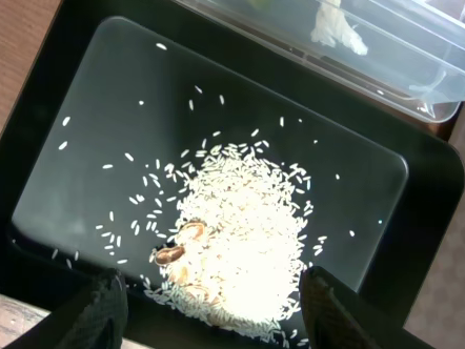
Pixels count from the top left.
the black tray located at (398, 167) distance from viewpoint:
25.6 centimeters.
the black tray lateral offset relative to the gripper:
14.2 centimeters right.
